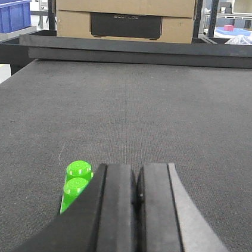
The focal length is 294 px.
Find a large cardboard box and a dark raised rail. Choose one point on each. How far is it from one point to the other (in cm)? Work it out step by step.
Large cardboard box: pixel (127, 5), depth ≈ 95.4 cm
Dark raised rail: pixel (174, 56), depth ≈ 98.8 cm
Gap across the image ≈ 22.5 cm
Depth gap = 98.8 - 95.4 = 3.4 cm
Straight-line distance = √(gap across the image² + depth gap²) = √(22.5² + 3.4²) = 22.8 cm
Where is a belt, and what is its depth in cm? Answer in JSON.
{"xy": [198, 119], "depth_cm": 57.2}
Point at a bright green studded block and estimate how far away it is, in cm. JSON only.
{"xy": [76, 181], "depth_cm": 29.6}
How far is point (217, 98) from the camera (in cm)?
69.5
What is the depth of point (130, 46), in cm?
96.6
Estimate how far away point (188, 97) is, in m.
0.694
